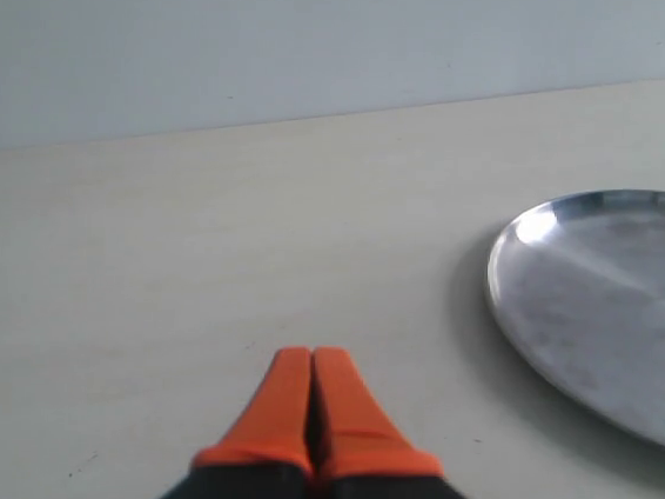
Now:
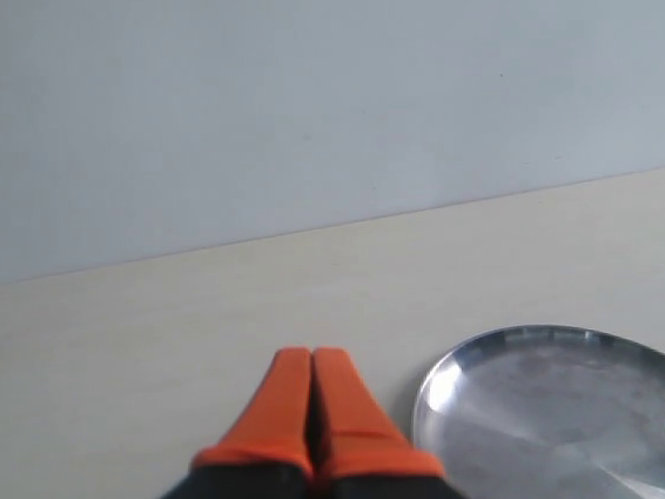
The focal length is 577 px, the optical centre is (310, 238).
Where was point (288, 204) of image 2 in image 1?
[357, 78]
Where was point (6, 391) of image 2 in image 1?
[59, 226]
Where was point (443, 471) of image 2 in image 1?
[520, 313]
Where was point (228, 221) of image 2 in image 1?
[292, 93]
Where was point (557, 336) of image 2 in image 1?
[661, 199]
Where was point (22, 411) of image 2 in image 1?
[74, 242]
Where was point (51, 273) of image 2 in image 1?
[109, 137]
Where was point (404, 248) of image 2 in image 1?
[482, 128]
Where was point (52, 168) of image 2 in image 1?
[114, 15]
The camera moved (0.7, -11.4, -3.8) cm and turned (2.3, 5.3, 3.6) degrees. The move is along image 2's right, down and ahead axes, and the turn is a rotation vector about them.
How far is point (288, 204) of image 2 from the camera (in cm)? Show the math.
Match in image 1: (357, 78)
Lens distortion: small
Corrected for the turn = (357, 78) rotated by (-2.3, -5.3, -3.6) degrees = (294, 102)
Disparity in y = 102 - 204 = -102 px
Pixels from centre = 102 - 238 = -136 px
Depth = (focal length · move down - pixels from centre · move ahead) / disparity = (577 · (-11.4) - (-136) · (-3.8)) / (-102) = (-6577.8 - 516.8) / (-102) = -7094.6 / (-102) = 69.6 cm
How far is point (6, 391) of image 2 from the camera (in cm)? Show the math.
Match in image 1: (59, 226)
Lens distortion: small
Corrected for the turn = (59, 226) rotated by (-2.3, -5.3, -3.6) degrees = (-7, 267)
Disparity in y = 267 - 391 = -124 px
Pixels from centre = 267 - 238 = 29 px
Depth = (focal length · move down - pixels from centre · move ahead) / disparity = (577 · (-11.4) - 29 · (-3.8)) / (-124) = (-6577.8 - (-110.2)) / (-124) = -6467.6 / (-124) = 52.2 cm
